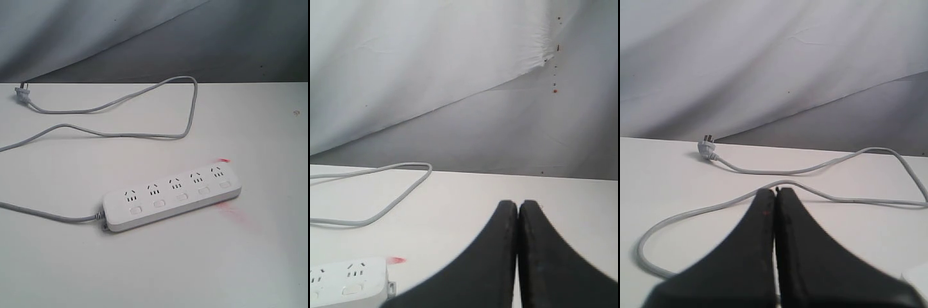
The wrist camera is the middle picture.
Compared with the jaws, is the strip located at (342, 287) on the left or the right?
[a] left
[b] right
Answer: [a]
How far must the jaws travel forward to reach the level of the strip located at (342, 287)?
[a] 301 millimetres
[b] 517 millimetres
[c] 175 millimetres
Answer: [c]
